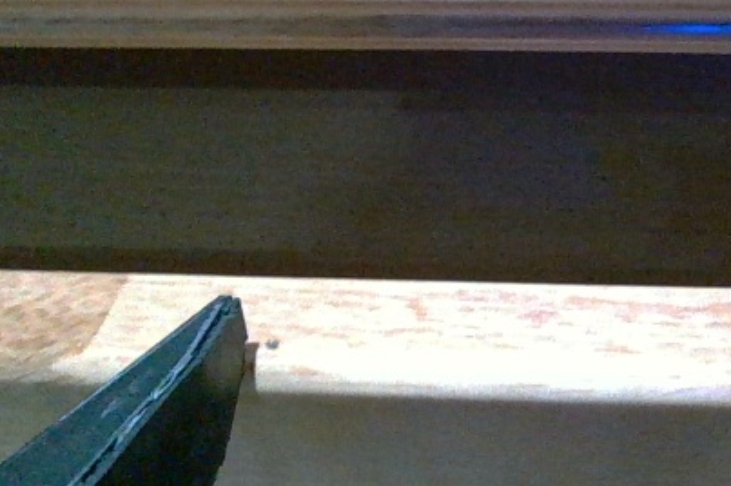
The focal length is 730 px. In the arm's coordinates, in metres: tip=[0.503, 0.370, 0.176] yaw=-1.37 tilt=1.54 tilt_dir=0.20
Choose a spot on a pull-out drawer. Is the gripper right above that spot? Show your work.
Pull-out drawer: pixel (528, 390)
Spot straight below the gripper: (531, 362)
Offset right in the image ≈ -0.001 m
Offset up in the image ≈ -0.004 m
Image right, in the arm's axes = (cos(yaw), sin(yaw)) = (cos(-1.37), sin(-1.37)) = (0.199, -0.980)
Image up, in the arm's axes = (-sin(yaw), cos(yaw)) = (0.980, 0.199)
Move = offset right × image right + offset up × image up = -0.001 × (0.199, -0.980) + (-0.004) × (0.980, 0.199) = (-0.004, 0.000) m
New position = tip + move = (0.503, 0.370) + (-0.004, 0.000) = (0.499, 0.370) m
Distance to move = √((-0.004)² + 0.000²) = 0.004 m
Lined up (within 0.02 m)? 0.004 < 0.02, so yes
